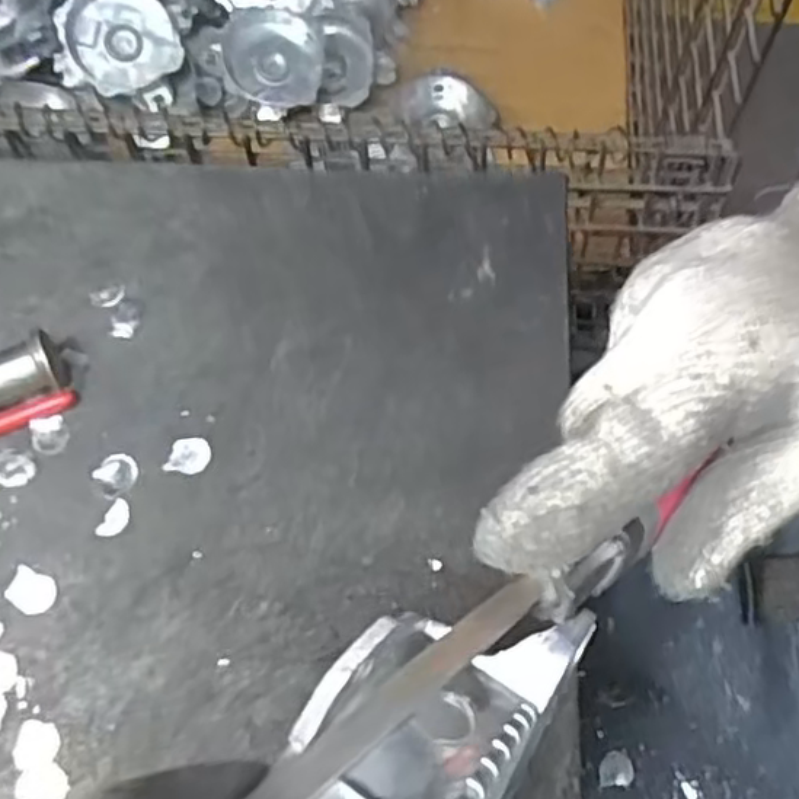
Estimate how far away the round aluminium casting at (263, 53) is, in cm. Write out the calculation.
Endpoints: (215, 61), (324, 61)
Real span ≈ 13.7 cm
Span in pixels = 324 − 215 = 109 px
Focal length ≈ 890 px
Depth = focal length × real span / span in pixels = 890 × 13.7 / 109 = 111.9 cm
